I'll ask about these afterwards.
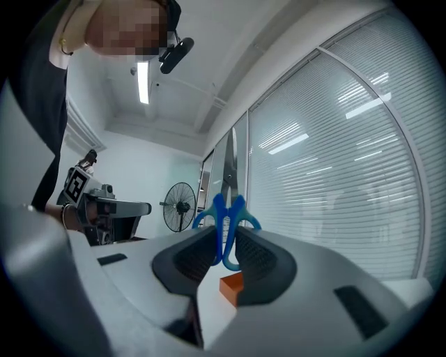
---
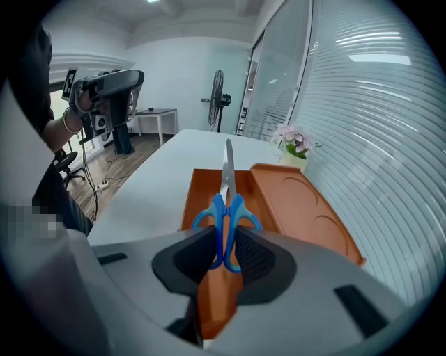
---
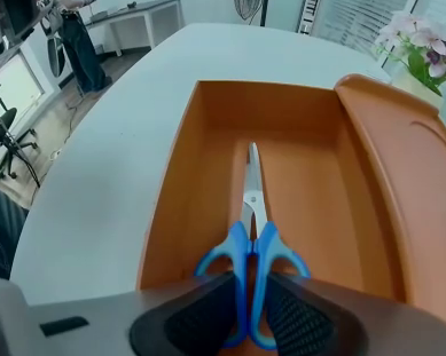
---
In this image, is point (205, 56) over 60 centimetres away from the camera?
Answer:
No.
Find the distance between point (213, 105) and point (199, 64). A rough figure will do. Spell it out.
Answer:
Seventeen centimetres.
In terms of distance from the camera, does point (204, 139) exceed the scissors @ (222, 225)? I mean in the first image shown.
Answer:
Yes.
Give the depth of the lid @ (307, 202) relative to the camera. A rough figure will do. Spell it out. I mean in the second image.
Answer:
Sixteen centimetres.
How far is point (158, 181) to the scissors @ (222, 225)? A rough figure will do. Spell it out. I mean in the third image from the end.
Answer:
Two hundred sixty-seven centimetres.
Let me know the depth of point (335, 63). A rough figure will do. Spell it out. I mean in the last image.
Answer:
Thirty-one centimetres.
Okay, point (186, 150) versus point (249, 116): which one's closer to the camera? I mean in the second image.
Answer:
Point (186, 150).
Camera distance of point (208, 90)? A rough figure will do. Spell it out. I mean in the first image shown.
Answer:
One hundred eighty-six centimetres.
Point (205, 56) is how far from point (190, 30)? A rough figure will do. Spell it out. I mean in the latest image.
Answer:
Twenty-three centimetres.
